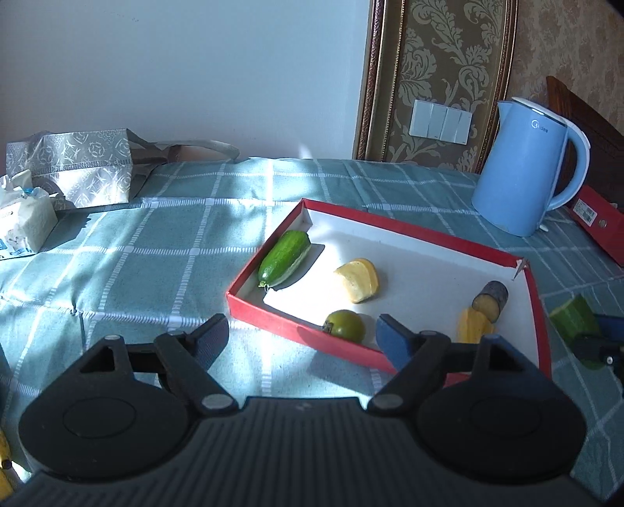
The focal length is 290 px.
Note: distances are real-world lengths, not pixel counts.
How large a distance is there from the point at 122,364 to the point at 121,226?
1.169 feet

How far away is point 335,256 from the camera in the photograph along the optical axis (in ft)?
1.103

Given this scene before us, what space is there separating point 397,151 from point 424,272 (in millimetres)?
416

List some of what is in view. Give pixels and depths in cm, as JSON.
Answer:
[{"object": "yellow fruit chunk", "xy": [359, 279], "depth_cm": 27.5}, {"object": "small green round fruit", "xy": [345, 330], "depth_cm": 22.4}, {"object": "yellow slice", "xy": [473, 330], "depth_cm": 23.0}]

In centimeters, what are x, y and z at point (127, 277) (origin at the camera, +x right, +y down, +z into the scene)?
(-19.7, 3.3, 28.4)

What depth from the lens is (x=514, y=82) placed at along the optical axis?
569 millimetres

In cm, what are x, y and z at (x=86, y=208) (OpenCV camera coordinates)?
(-36.3, -6.6, 38.8)

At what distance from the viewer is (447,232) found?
0.397m

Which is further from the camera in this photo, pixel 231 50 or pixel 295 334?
pixel 231 50

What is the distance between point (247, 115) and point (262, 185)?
245 millimetres

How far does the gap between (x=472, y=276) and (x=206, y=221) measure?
13.97 inches

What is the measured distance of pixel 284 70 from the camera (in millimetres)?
538

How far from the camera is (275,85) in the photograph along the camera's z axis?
0.558 meters

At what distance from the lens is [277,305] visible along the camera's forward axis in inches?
10.80

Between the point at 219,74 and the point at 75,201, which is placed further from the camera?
the point at 219,74

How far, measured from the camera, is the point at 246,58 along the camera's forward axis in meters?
0.516

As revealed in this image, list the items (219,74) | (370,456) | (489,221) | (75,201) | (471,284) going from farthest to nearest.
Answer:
1. (219,74)
2. (489,221)
3. (75,201)
4. (471,284)
5. (370,456)

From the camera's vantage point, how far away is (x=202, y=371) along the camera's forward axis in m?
0.073
